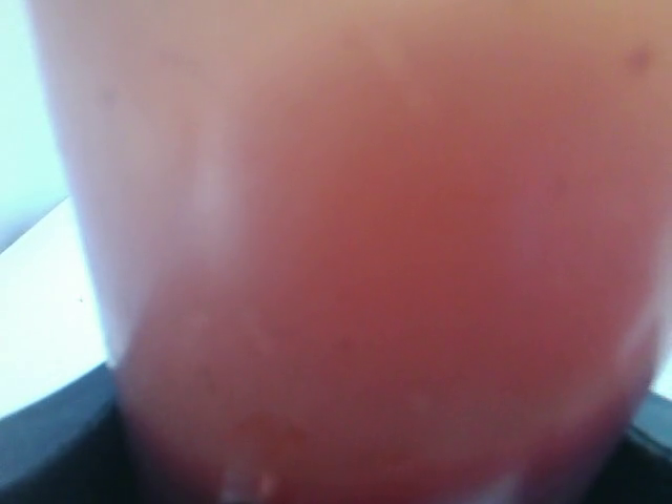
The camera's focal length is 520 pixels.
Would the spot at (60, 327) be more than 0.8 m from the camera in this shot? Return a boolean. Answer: False
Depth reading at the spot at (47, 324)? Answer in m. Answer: 0.423
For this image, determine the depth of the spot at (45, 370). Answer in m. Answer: 0.400
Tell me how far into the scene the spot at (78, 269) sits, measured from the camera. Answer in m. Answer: 0.441
